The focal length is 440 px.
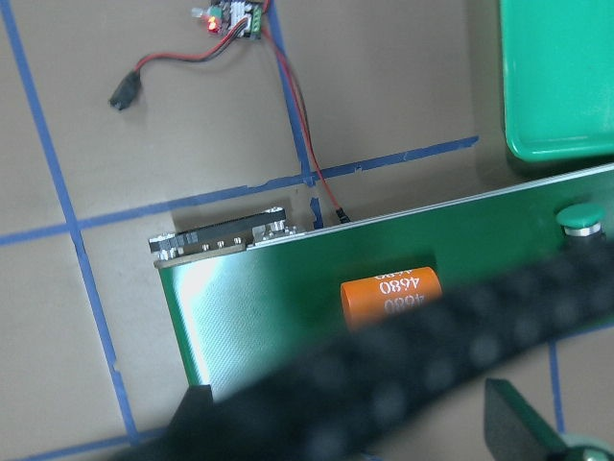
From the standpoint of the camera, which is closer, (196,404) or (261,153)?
(196,404)

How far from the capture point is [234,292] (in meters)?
0.391

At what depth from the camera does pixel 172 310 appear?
0.389 meters

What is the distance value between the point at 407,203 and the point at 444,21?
0.187 metres

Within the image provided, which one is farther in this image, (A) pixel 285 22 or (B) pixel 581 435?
(B) pixel 581 435

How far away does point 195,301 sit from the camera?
0.389 m

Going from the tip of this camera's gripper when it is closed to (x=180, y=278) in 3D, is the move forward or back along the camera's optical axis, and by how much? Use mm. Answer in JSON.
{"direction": "forward", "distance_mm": 224}

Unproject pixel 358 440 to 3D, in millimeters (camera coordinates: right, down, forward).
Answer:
(26, 112, 239)

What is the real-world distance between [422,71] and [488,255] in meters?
0.198

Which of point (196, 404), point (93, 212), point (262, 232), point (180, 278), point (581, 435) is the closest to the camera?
point (196, 404)

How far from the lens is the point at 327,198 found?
1.519 ft

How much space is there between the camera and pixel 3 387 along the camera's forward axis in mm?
457

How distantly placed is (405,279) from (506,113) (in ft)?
0.687

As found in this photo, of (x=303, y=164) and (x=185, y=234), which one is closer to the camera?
(x=185, y=234)

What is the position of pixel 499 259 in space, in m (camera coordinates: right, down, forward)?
(0.176, 0.026, 0.413)

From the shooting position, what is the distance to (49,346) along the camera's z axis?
45.6 cm

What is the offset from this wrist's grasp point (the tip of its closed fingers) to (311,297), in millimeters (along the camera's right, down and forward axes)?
(-11, 1, 238)

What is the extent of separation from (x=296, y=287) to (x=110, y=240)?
20.0 cm

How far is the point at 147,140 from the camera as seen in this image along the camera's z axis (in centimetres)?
43.7

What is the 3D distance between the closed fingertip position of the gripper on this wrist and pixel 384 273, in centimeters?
24.9

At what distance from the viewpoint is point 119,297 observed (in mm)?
456

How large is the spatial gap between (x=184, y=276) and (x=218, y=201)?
0.322 ft

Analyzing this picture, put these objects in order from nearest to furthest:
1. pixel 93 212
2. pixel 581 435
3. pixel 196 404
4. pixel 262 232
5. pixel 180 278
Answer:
1. pixel 196 404
2. pixel 180 278
3. pixel 262 232
4. pixel 93 212
5. pixel 581 435

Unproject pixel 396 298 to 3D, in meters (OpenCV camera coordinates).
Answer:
(0.076, 0.057, 0.388)

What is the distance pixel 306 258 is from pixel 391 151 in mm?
156

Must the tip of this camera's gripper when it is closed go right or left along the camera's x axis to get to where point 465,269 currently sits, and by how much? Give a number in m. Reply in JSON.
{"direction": "right", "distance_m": 0.131}

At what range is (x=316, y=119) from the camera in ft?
1.480
